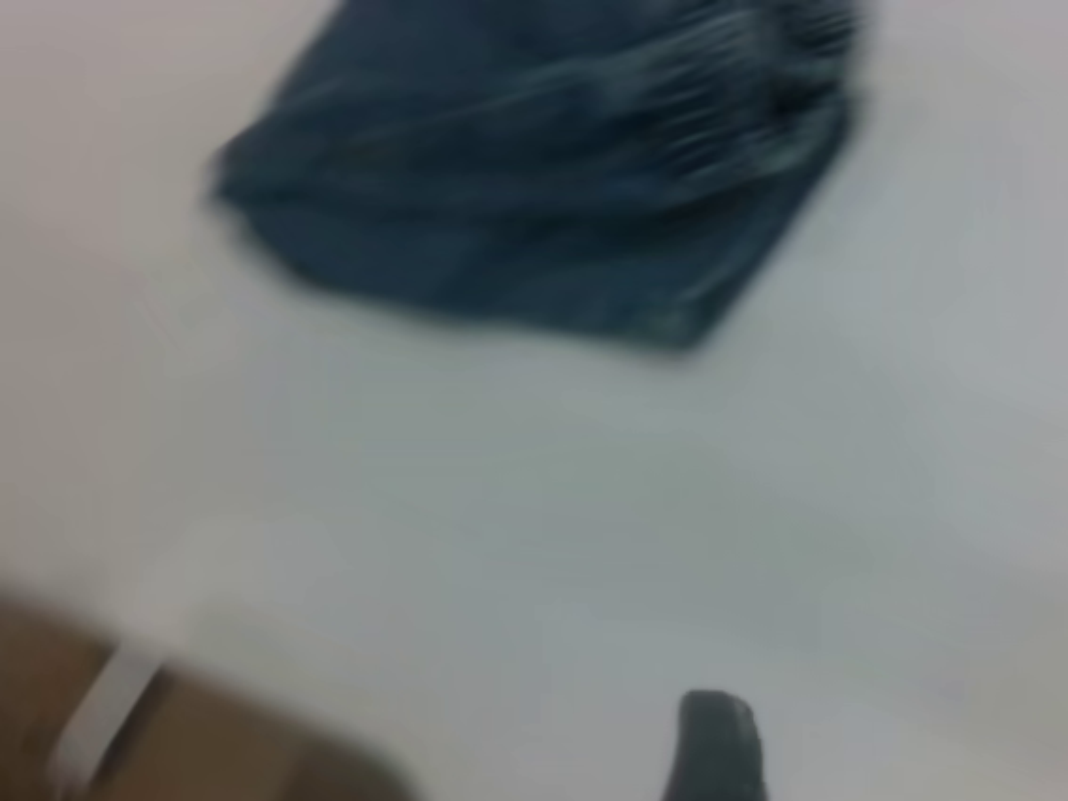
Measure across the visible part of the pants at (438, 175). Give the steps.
True span ~ 29.2 cm
Edges: (217, 175), (825, 175)
Span in pixels = 825 - 217 = 608 px
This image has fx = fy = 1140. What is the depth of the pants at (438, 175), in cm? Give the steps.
Depth = focal length * true span / span in pixels = 1140 * 29.2 / 608 = 54.8 cm
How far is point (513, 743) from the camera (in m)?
0.43
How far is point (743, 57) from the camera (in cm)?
49.5
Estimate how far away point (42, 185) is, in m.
0.61
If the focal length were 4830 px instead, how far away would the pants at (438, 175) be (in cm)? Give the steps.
Depth = focal length * true span / span in pixels = 4830 * 29.2 / 608 = 232.0 cm
